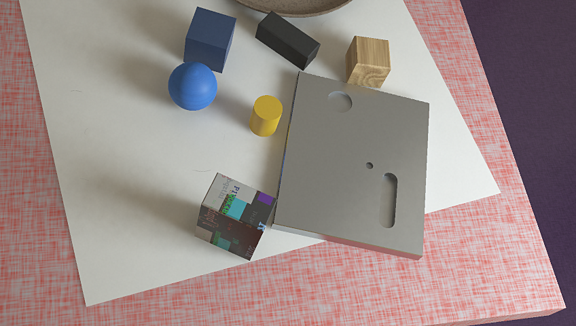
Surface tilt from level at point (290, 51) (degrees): 90
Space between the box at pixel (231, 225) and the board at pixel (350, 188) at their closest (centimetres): 0.7
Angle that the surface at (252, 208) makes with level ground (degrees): 0
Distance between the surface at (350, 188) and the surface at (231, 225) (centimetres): 12.0
